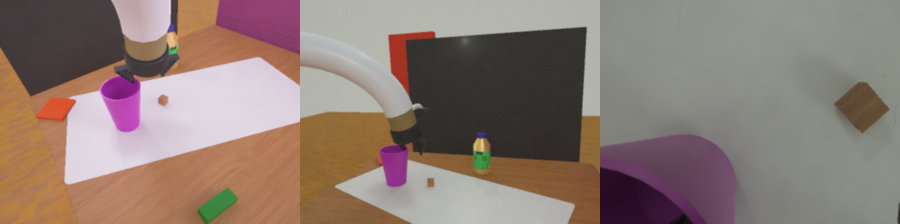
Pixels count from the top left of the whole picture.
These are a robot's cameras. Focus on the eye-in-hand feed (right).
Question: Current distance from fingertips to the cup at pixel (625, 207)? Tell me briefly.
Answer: From the end effector fingertips to the cup at pixel (625, 207) it is 12.3 centimeters.

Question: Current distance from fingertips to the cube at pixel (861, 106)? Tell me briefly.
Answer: From the end effector fingertips to the cube at pixel (861, 106) it is 9.1 centimeters.

